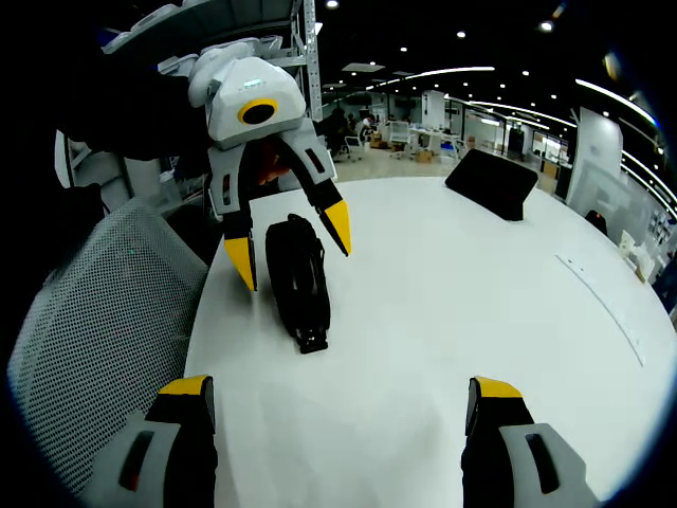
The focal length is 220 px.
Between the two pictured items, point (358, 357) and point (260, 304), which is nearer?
point (358, 357)

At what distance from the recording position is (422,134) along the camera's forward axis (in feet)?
11.16

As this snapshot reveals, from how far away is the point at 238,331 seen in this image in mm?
205

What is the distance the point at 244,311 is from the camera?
0.23m

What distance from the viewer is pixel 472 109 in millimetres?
3780

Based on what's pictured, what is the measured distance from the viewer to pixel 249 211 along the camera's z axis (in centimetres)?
18.0

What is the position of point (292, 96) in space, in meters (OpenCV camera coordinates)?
(-0.034, -0.120, 0.120)

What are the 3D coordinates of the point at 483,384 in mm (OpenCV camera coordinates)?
(72, 59, 85)

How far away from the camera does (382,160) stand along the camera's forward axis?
3.43 meters

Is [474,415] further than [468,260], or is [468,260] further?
[468,260]

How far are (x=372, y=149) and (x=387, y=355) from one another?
14.434 ft

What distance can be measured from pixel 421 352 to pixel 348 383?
0.07 m

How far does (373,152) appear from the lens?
12.310 feet

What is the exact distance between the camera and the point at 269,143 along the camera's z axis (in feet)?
0.56

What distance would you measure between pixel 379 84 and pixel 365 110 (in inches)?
38.57

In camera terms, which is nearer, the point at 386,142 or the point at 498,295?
the point at 498,295

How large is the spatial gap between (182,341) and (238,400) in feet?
0.42
